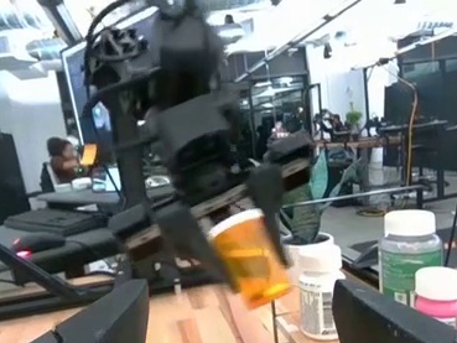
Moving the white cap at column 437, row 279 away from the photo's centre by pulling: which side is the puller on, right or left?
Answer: Right
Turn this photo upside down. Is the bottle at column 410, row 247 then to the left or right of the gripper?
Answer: Left
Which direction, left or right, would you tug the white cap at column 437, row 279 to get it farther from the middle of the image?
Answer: Right
